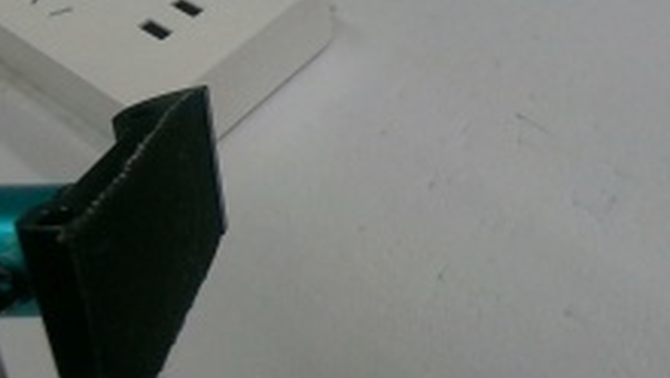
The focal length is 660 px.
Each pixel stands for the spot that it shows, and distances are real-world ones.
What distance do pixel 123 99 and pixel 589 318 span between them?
149 mm

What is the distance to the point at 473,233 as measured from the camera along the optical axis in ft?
0.65

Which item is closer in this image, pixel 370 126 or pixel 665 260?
pixel 665 260

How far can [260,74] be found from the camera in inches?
9.02

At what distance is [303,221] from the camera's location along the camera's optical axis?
0.21m

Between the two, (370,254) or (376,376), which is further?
(370,254)

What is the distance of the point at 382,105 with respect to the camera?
234 millimetres

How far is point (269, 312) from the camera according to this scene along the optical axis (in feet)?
0.63

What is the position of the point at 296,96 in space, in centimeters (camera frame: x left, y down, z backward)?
(1.3, -3.4, -24.0)

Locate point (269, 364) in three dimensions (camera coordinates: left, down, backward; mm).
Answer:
(17, 47, -182)

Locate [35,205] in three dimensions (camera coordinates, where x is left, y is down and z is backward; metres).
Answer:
(0.035, 0.002, -0.082)

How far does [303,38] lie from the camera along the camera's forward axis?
0.24m

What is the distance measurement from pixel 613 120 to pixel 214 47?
5.34 inches

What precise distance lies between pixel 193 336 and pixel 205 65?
8.1 centimetres

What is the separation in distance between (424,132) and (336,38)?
0.192ft

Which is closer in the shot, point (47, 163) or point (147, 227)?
point (147, 227)

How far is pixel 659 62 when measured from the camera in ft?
0.75

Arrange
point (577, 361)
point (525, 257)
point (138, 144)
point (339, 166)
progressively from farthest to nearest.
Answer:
1. point (339, 166)
2. point (525, 257)
3. point (577, 361)
4. point (138, 144)

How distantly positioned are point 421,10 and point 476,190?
9.0 cm

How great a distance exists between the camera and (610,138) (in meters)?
0.21

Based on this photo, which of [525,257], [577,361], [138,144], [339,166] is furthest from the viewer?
[339,166]

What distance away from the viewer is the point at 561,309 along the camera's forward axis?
18.2 centimetres

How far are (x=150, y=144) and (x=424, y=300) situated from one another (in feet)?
0.38
